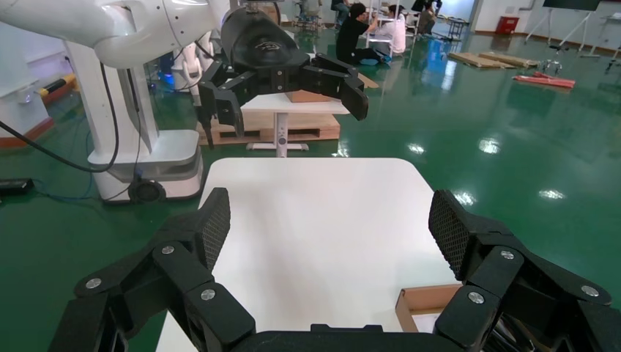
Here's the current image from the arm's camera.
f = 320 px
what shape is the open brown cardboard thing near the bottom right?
rectangular, like a shallow tray
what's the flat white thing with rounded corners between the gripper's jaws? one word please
table
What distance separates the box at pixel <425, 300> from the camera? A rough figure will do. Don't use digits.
Fifty centimetres.
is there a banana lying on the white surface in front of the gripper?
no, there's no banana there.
